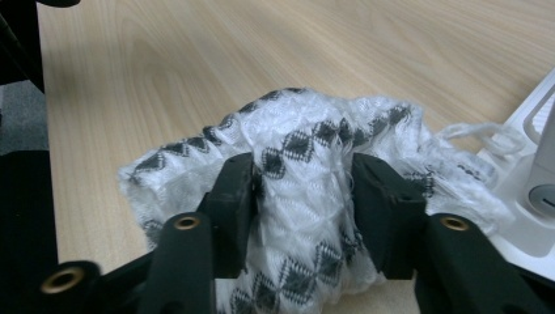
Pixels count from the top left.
<question>What depth does the camera see the patterned cloth at pixel (308, 151) at in metres? Leave out the unit.</question>
<answer>0.085</answer>
<question>Which would the camera see as farther away: the point at (113, 54) or the point at (343, 204)?</question>
<answer>point at (113, 54)</answer>
<question>Farther one, the point at (229, 43) or the point at (159, 183)?</question>
<answer>point at (229, 43)</answer>
<question>does the camera sit more than 0.15 m from the point at (279, 100)
Write 1 for yes and 0 for no.</question>
<answer>0</answer>
